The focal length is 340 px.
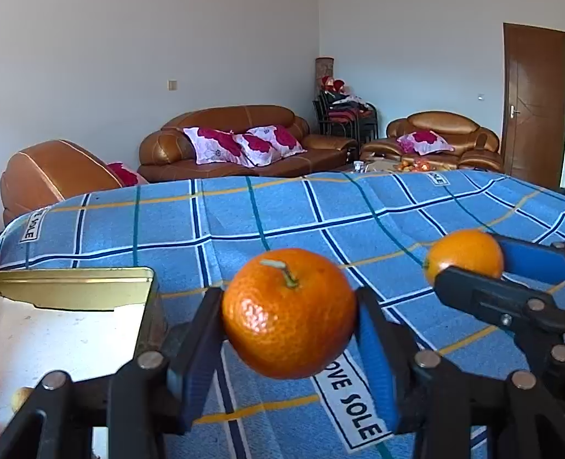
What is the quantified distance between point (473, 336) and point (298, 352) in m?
0.217

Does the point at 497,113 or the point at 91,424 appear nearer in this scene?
the point at 91,424

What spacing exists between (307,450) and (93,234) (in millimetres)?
343

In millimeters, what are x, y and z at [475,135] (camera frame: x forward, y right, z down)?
(3233, 2187, -1039)

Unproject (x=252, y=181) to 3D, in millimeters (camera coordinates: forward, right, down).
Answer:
(456, -42, -66)

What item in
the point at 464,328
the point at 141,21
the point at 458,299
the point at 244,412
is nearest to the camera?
the point at 458,299

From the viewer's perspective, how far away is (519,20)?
2.715m

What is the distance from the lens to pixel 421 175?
51.3 cm

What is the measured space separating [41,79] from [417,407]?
2623 millimetres

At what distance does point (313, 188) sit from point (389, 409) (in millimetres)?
395

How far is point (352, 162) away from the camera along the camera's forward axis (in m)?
3.465

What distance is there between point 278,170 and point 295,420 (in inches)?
97.65

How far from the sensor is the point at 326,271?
0.106m

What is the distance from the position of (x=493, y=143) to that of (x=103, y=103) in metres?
3.936

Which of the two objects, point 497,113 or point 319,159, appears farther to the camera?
point 497,113

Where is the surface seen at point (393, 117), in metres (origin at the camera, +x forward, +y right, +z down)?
(4.042, 1.458, -1.456)

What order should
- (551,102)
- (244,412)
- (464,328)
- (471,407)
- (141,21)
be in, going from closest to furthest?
(471,407) < (244,412) < (464,328) < (141,21) < (551,102)

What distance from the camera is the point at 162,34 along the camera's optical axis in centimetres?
241.5

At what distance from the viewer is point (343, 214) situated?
0.436 m

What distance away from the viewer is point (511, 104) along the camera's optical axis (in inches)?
126.54

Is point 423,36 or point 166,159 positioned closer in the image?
point 166,159

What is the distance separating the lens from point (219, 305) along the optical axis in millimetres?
106

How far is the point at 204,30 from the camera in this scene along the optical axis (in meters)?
2.744
